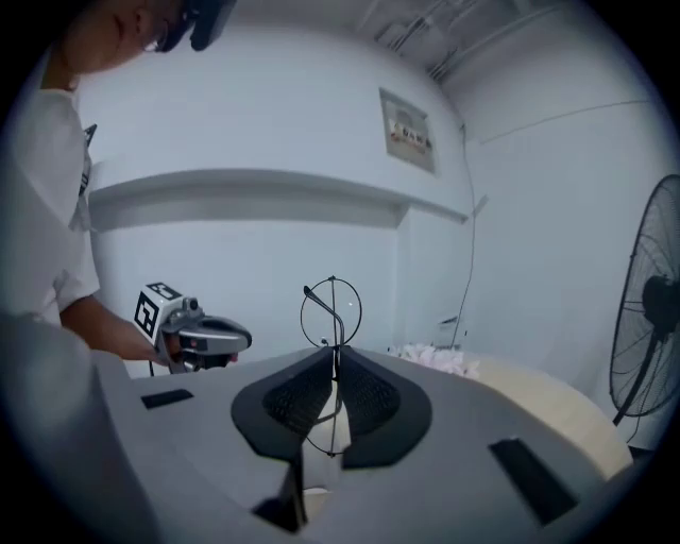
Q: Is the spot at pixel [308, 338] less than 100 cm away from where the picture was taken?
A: Yes.
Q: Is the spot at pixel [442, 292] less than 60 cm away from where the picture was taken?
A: No.
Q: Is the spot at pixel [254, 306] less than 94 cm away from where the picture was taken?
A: Yes.
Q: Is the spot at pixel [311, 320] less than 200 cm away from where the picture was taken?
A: Yes.
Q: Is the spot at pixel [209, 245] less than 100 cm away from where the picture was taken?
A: Yes.
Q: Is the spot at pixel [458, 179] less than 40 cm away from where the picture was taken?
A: No.
